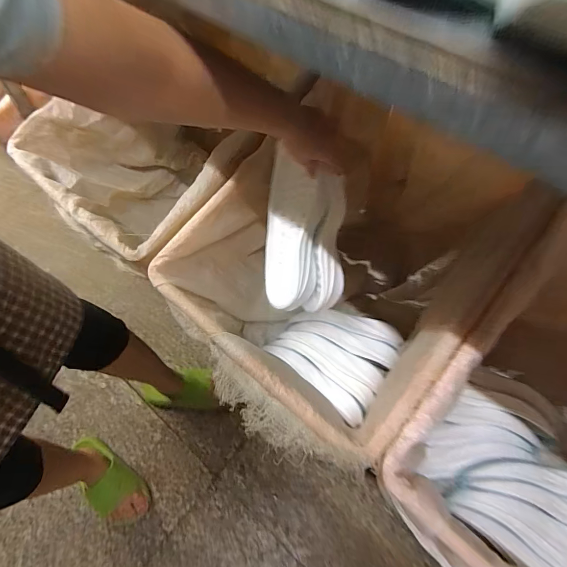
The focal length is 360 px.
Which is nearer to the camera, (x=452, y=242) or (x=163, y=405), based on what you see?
(x=452, y=242)

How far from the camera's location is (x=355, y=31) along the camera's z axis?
7.47 inches

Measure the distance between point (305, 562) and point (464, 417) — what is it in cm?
49.3

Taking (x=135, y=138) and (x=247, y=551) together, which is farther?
(x=135, y=138)

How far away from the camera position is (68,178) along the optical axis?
812 mm

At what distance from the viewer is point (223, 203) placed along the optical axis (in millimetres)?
665

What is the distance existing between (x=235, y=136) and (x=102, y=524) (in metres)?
0.927

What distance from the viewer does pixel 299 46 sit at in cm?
21.7

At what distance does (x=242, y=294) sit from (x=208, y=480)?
0.480m

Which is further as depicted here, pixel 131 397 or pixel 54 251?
pixel 54 251

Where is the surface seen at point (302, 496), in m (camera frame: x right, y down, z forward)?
(0.047, 0.522, 0.888)

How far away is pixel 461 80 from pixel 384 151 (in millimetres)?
722

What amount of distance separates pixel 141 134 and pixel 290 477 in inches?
37.79

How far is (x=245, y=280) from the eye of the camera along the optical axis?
2.755 ft

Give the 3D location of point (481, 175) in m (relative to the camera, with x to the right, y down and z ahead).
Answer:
(0.398, -0.217, 0.730)

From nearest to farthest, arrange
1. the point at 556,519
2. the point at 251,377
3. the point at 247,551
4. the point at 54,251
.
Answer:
the point at 251,377 → the point at 556,519 → the point at 247,551 → the point at 54,251

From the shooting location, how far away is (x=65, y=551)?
2.695ft

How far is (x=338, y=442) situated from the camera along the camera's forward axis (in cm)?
48.1

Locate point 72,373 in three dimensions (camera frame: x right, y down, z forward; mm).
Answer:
(-594, 252, 1009)

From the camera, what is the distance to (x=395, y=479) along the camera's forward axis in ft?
1.508

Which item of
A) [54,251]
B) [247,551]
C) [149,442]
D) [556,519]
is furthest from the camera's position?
[54,251]

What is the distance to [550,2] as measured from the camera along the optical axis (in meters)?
0.122

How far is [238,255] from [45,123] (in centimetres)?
52.4
